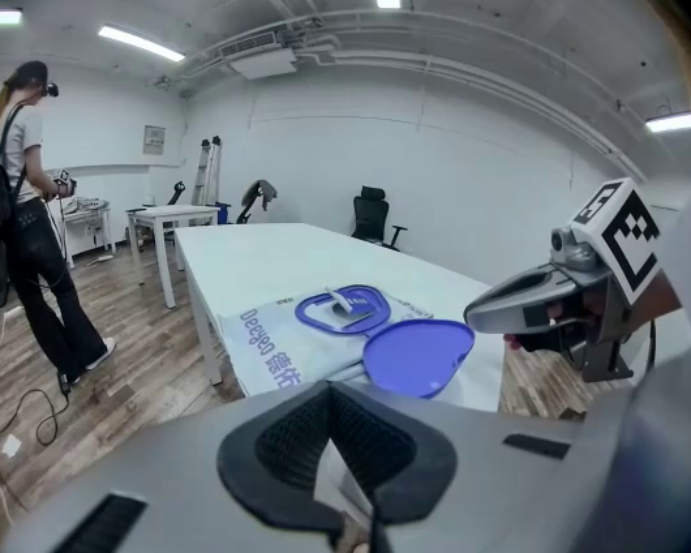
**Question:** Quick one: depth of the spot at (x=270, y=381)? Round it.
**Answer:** 0.1 metres.

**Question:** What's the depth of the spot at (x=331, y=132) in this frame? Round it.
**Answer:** 2.5 metres.

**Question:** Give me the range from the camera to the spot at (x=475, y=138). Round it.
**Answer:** 2.1 metres.

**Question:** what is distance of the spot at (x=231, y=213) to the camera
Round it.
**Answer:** 3.1 metres.

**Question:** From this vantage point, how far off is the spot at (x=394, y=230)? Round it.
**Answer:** 2.7 metres.

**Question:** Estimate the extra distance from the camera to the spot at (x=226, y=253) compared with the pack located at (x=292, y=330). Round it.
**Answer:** 0.2 metres.

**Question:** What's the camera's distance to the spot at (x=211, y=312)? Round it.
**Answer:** 0.2 metres.

